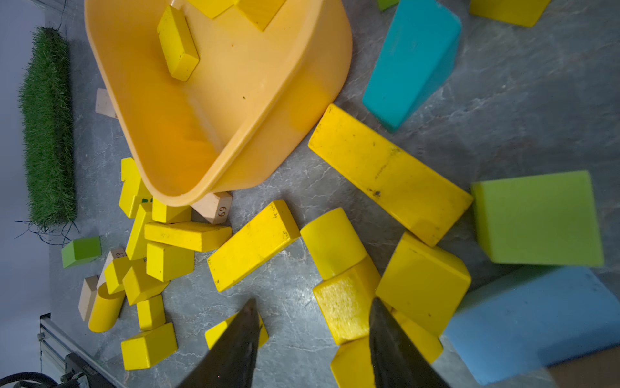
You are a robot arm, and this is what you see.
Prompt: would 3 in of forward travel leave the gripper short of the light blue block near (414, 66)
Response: no

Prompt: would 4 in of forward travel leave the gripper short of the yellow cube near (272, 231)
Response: no

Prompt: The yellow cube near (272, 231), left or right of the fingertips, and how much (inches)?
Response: left 1.1

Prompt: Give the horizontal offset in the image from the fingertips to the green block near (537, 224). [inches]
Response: right 3.2

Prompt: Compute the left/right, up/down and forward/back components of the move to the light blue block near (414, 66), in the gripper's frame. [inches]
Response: right 1.9, up 3.5, forward 2.1

